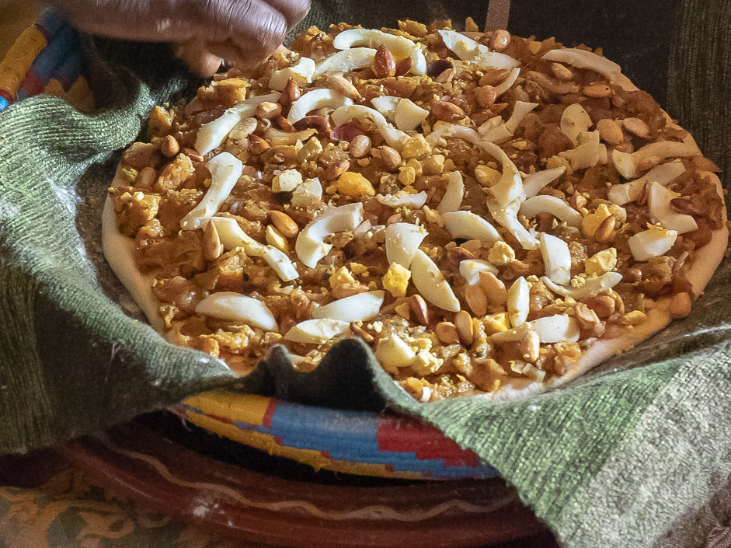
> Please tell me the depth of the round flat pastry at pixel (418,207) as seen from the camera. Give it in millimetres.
About 1153 mm.
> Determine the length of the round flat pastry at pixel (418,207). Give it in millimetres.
330 mm or so.
